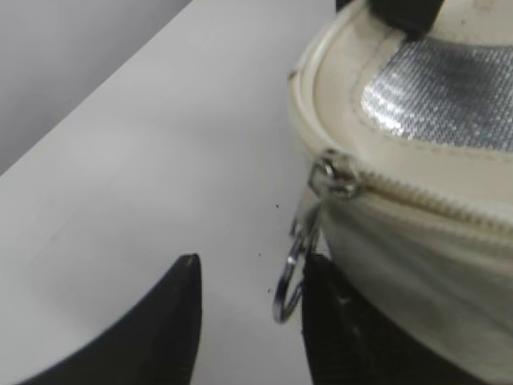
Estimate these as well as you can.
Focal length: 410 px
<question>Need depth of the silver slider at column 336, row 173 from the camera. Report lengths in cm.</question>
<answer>8.7</answer>
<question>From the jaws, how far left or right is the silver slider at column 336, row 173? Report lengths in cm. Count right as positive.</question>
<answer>1.7</answer>
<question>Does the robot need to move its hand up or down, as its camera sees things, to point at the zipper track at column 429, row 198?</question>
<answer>up</answer>
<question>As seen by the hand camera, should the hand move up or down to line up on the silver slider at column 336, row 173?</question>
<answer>up</answer>
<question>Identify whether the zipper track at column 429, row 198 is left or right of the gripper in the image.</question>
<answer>right</answer>
